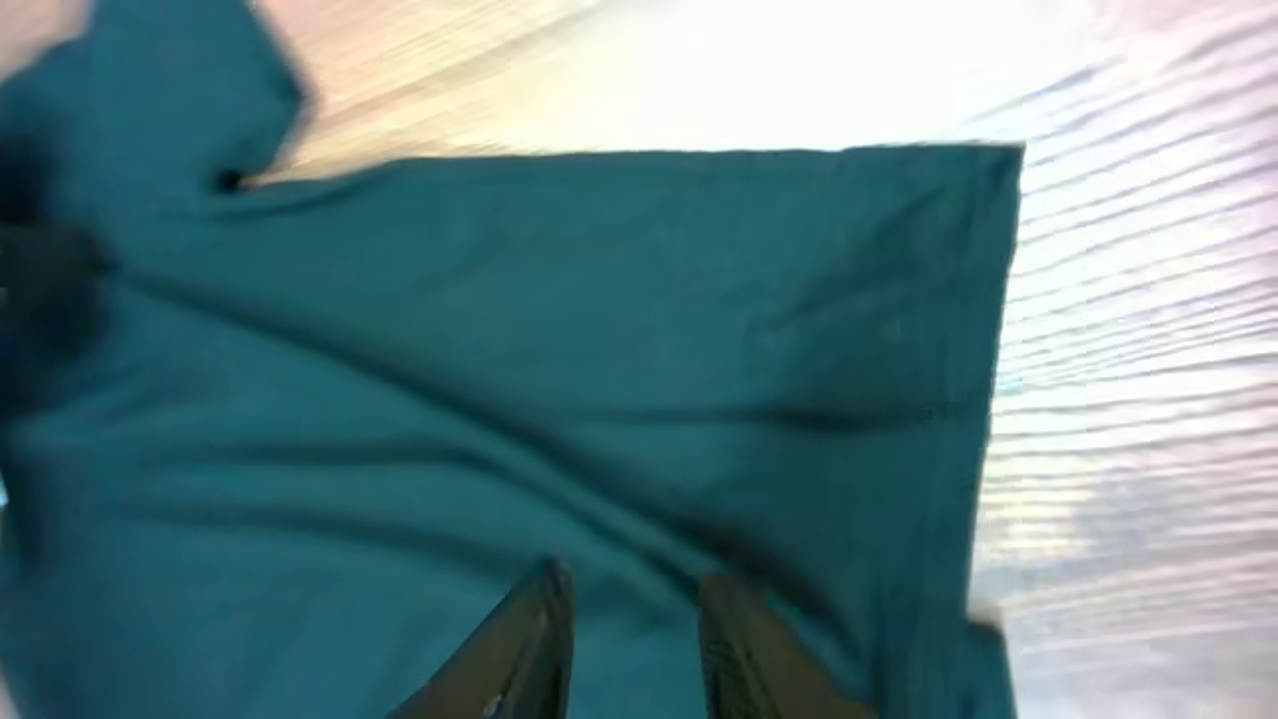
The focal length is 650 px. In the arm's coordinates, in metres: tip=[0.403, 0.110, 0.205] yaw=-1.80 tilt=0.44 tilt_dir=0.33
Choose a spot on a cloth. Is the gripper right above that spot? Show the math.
Cloth: pixel (520, 338)
Where the gripper would land: (745, 408)
Error right in the picture ≈ -0.111 m
Error up in the picture ≈ 0.030 m
Picture right, in the arm's axes = (cos(yaw), sin(yaw)) = (cos(-1.80), sin(-1.80)) = (-0.227, -0.974)
Picture up, in the arm's axes = (-sin(yaw), cos(yaw)) = (0.974, -0.227)
Move = error right × picture right + error up × picture up = -0.111 × (-0.227, -0.974) + 0.030 × (0.974, -0.227) = (0.054, 0.101) m
Target = tip + move = (0.403, 0.110) + (0.054, 0.101) = (0.457, 0.211) m
Length of the move = √(0.054² + 0.101²) = 0.115 m
Lined up (within 0.02 m)? 0.115 ≥ 0.02, so no
